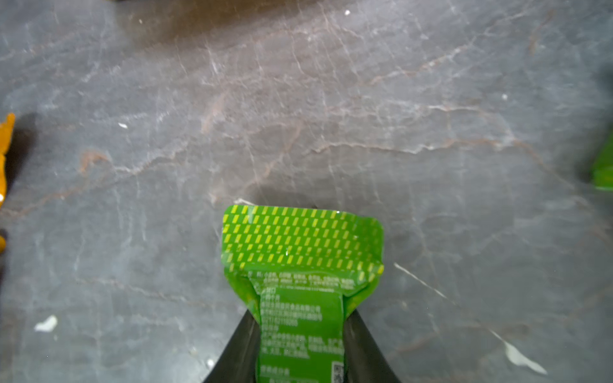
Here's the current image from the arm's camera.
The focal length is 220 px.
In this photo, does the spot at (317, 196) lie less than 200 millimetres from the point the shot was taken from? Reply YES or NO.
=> YES.
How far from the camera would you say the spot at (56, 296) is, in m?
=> 0.11 metres.
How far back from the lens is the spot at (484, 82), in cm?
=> 12 centimetres.
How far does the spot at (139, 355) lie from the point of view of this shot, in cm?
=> 10 centimetres.
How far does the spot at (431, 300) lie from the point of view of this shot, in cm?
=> 10 centimetres.
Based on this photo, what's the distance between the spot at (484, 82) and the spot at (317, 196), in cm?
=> 11 centimetres.
